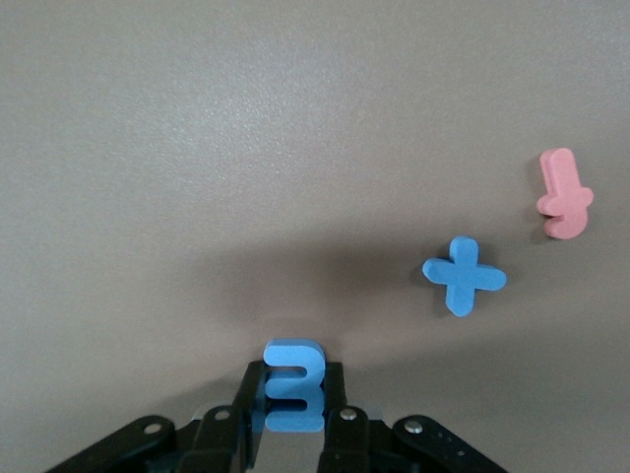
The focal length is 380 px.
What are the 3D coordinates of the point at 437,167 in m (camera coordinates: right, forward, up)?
(0.045, 0.144, 0.028)

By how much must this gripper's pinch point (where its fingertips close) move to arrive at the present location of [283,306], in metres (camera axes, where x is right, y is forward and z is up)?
(-0.003, -0.012, 0.036)

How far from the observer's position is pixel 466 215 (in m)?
0.146

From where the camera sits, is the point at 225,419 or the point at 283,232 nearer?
the point at 225,419

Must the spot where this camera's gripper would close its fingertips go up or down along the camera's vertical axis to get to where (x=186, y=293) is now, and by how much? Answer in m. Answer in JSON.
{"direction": "up", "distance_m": 0.041}

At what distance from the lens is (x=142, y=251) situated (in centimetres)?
15.0

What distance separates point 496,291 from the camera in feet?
0.492

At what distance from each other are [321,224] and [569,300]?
0.103m

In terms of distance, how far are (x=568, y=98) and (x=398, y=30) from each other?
6.8 cm

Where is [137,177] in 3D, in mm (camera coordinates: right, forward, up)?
(-70, 146, 24)

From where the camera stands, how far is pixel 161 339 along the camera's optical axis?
6.07 inches

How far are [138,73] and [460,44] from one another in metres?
0.120

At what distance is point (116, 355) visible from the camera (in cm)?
15.5

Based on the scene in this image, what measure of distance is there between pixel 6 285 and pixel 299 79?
0.142 meters

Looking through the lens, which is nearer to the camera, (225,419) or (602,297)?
(225,419)

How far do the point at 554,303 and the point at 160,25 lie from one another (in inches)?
7.26

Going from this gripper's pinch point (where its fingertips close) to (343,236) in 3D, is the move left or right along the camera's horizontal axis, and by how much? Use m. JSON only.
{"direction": "right", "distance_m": 0.020}

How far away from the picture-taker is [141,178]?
0.146 meters

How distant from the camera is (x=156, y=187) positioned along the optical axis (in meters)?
0.147

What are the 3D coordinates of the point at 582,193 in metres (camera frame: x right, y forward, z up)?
(0.095, 0.136, 0.017)

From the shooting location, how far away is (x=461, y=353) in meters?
0.153

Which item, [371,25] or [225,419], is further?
[371,25]

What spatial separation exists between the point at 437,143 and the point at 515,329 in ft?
0.263

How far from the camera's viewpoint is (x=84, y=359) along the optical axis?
0.511 ft

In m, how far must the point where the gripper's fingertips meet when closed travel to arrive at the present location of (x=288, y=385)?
0.016
